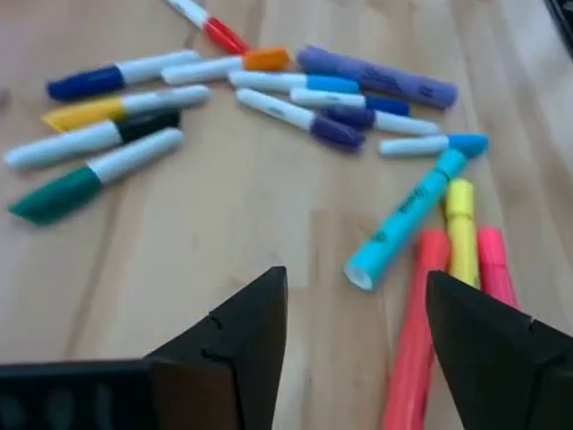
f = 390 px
Determine the distance from the surface at (343, 382) to the highlighters located at (443, 252). Round it.
9 centimeters
In this picture, how far from the camera is the surface at (241, 94)? Round it.
24 centimeters
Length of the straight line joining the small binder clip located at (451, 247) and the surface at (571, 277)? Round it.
not in the image
